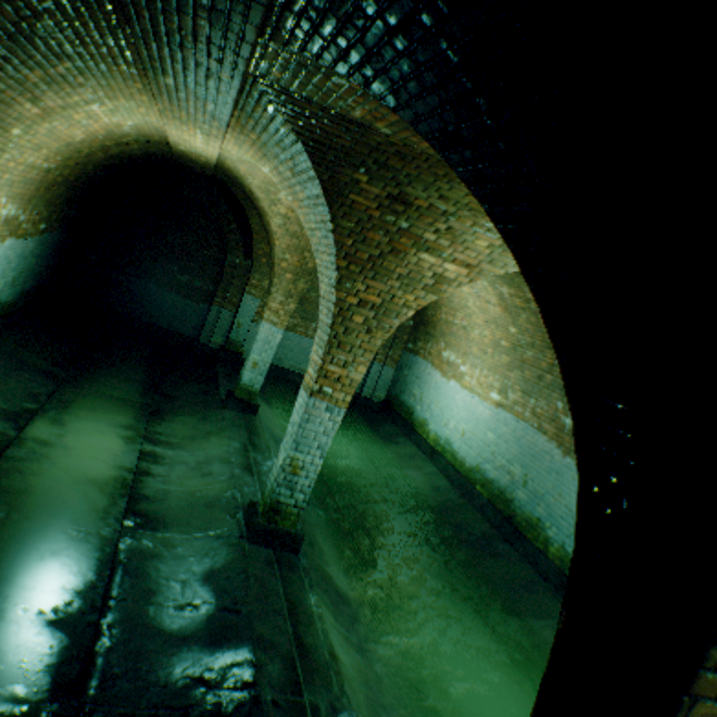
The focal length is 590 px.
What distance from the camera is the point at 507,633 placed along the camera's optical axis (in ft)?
26.8

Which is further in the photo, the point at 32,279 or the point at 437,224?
the point at 32,279

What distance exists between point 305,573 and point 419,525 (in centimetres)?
442

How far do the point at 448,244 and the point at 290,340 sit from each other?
37.7 feet

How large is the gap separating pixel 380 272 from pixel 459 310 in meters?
8.22

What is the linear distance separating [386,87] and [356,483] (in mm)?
9845

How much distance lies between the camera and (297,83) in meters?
3.92

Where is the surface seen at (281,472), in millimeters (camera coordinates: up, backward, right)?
(-1289, -6873, -897)

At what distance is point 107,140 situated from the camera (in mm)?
9318

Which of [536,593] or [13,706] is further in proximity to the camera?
[536,593]

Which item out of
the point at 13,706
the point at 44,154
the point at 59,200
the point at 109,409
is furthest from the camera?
the point at 59,200

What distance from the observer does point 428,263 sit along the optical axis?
609 cm

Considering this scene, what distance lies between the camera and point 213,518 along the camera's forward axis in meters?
7.39

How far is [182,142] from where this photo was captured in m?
8.58

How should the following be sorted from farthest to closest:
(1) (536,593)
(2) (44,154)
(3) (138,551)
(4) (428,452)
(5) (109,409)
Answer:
(4) (428,452), (5) (109,409), (1) (536,593), (2) (44,154), (3) (138,551)

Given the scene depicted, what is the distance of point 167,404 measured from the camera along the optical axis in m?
11.4

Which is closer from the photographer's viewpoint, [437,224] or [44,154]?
[437,224]

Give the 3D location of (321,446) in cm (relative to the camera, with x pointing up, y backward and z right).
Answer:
(-100, -693, -43)

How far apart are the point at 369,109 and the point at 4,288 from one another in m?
8.86

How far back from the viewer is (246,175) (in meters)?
9.40

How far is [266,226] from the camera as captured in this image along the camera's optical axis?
11254 mm

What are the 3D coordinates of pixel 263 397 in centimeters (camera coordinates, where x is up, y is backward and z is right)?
(-90, -1433, -234)

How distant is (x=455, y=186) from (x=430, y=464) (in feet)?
31.0
